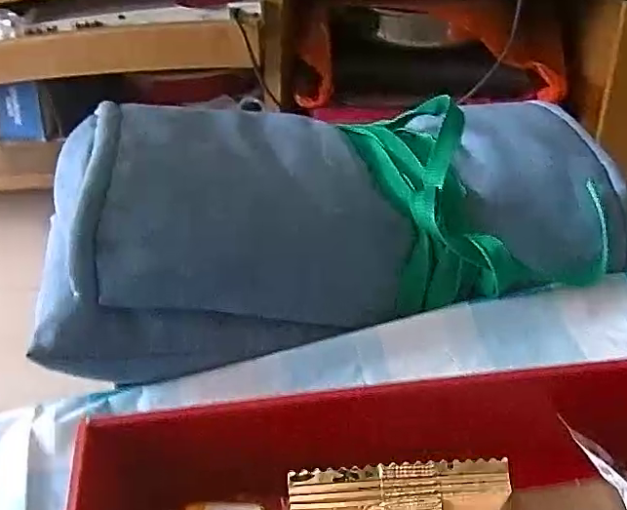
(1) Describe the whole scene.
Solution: A rolled blue fabric bundle tied with green ribbon lies on a pale blue and white checked cloth. In front of it is an open red box with a gold wrapped item inside. Wooden shelves holding assorted items are in the background.
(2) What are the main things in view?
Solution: Blue fabric roll, green ribbon, red box, gold wrapper, checked cloth, wooden shelves
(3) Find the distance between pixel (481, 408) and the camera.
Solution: 275 mm
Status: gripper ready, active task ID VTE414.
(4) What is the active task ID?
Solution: The active task ID is VTE414.
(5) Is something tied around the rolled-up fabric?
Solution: Yes, it is.
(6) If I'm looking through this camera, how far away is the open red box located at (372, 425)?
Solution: 273 mm
